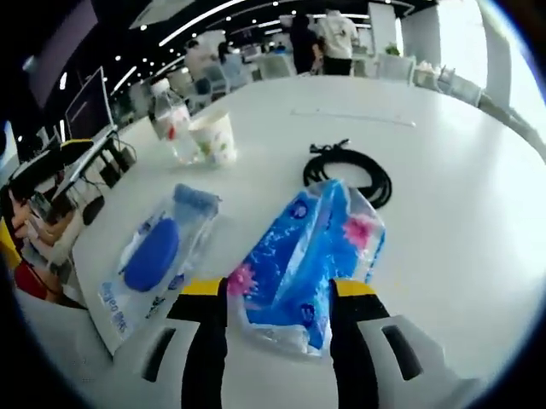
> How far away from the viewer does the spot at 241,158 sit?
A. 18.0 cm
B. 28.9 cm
B
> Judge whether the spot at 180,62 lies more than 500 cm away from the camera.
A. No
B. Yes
A
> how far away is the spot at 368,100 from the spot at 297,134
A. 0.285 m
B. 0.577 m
A
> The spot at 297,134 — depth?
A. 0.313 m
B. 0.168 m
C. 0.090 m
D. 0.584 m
A
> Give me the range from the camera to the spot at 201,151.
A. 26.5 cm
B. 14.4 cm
A
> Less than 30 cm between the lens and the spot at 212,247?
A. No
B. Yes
B
